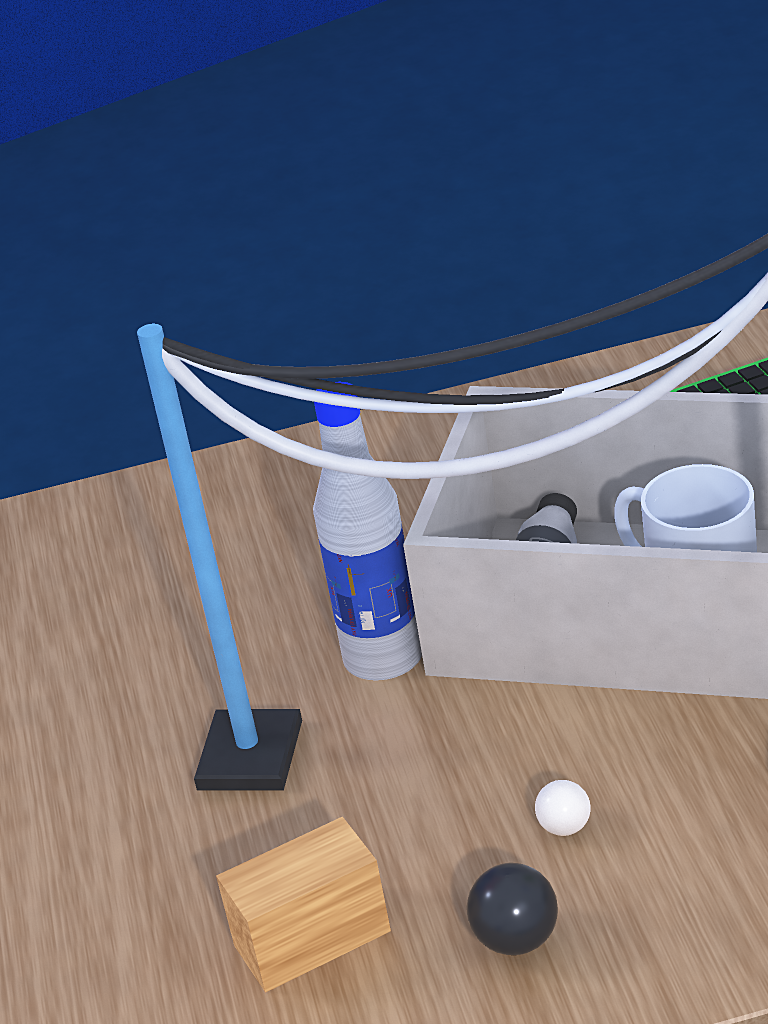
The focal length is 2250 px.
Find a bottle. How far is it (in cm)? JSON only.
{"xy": [364, 556], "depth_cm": 157.2}
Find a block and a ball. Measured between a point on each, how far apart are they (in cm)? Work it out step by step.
Block: at (304, 903), depth ≈ 138.7 cm
Ball: at (512, 909), depth ≈ 136.9 cm
Gap in the image plane ≈ 12.7 cm
Depth gap = 138.7 - 136.9 = 1.8 cm
Distance = √(gap in the image plane² + depth gap²) = √(12.7² + 1.8²) = 12.8 cm
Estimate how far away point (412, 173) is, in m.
3.982
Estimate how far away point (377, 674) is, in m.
1.635
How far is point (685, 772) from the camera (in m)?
1.515
